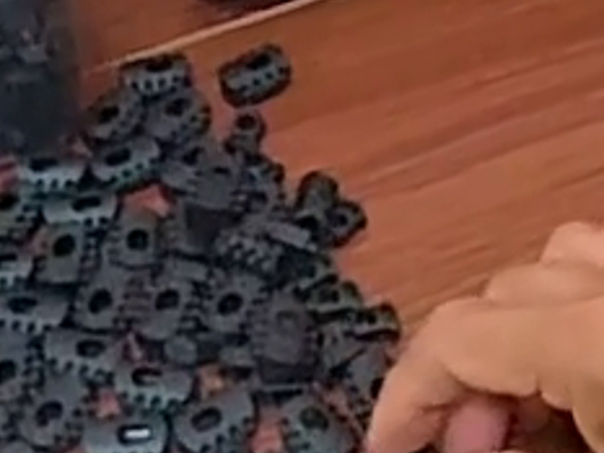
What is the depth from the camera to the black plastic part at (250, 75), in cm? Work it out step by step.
Opposite edges: (221, 92), (290, 60)
True size across the line of sight ≈ 2.4 cm
Size in the image = √((290 − 221)² + (92 − 60)²) = 76 px
Focal length ≈ 1480 px
Distance = focal length × true size ÷ size in the image = 1480 × 2.4 ÷ 76 = 46.7 cm
